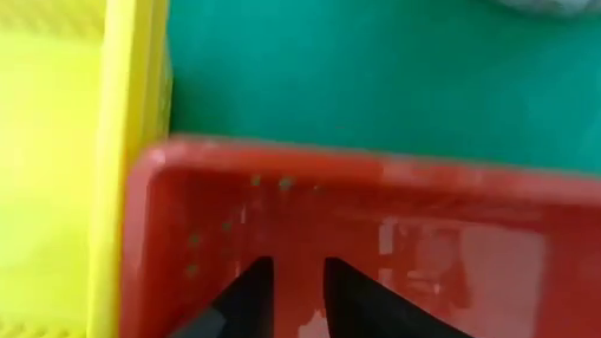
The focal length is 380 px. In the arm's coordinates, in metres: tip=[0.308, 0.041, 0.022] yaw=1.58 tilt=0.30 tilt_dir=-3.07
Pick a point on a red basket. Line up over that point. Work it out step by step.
Red basket: at (500, 245)
Where the gripper would land: (293, 265)
Offset right in the picture ≈ 0.071 m
Offset up in the picture ≈ 0.007 m
Picture right, in the arm's axes = (cos(yaw), sin(yaw)) = (cos(1.58), sin(1.58)) = (-0.009, 1.000)
Picture up, in the arm's axes = (-sin(yaw), cos(yaw)) = (-1.000, -0.009)
Move = offset right × picture right + offset up × picture up = 0.071 × (-0.009, 1.000) + 0.007 × (-1.000, -0.009) = (-0.008, 0.071) m
Target = tip + move = (0.308, 0.041) + (-0.008, 0.071) = (0.300, 0.112) m
Distance to move = √((-0.008)² + 0.071²) = 0.071 m
Already lined up (within 0.02 m)? 0.071 ≥ 0.02, so no
